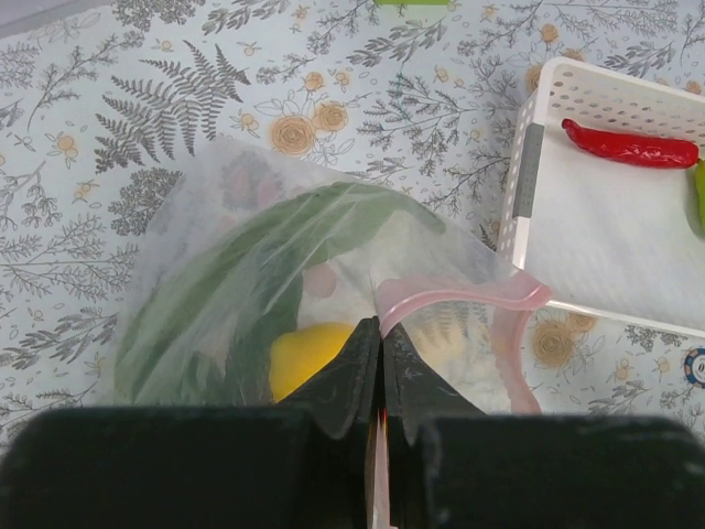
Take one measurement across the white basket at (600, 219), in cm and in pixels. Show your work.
True size ≈ 21.8 cm
Edges: (654, 327), (704, 97)
Size in pixels = √((704 - 654)² + (327 - 97)²) = 235 px
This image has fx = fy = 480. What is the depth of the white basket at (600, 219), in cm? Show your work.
Depth = focal length · true size / size in pixels = 480 · 21.8 / 235 = 44.5 cm
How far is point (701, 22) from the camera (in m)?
0.524
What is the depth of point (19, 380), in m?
0.381
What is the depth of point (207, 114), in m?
0.429
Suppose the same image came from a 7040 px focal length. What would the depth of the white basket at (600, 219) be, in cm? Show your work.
Depth = focal length · true size / size in pixels = 7040 · 21.8 / 235 = 653.1 cm
